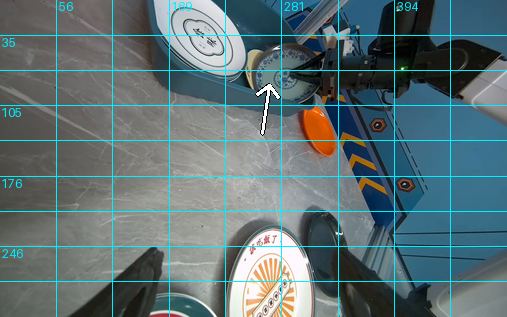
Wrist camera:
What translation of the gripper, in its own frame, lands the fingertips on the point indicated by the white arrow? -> Right 6 cm / up 4 cm / forward 36 cm
